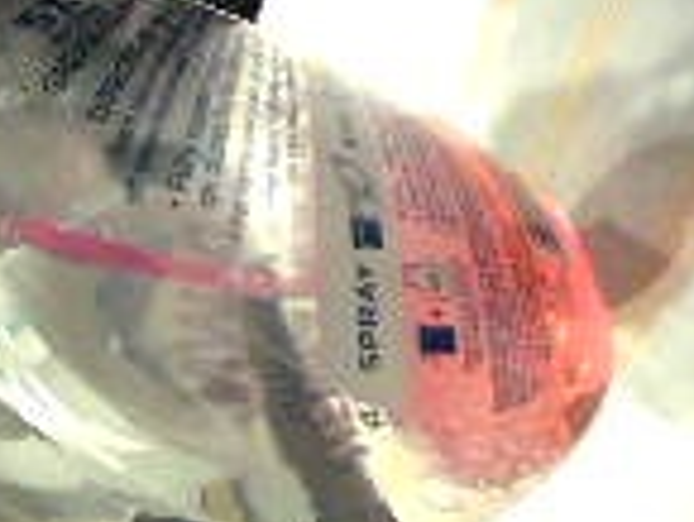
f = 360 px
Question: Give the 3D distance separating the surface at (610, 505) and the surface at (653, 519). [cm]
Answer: Approx. 2.0 centimetres.

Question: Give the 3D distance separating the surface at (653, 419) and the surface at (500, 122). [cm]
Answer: Approx. 16.8 centimetres.

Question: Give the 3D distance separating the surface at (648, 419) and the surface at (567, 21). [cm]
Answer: Approx. 19.3 centimetres.

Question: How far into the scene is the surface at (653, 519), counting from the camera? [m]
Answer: Approx. 0.084 metres.

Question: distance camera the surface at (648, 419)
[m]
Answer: Approx. 0.094 metres.

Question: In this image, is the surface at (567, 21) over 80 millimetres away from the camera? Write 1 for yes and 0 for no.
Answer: 1

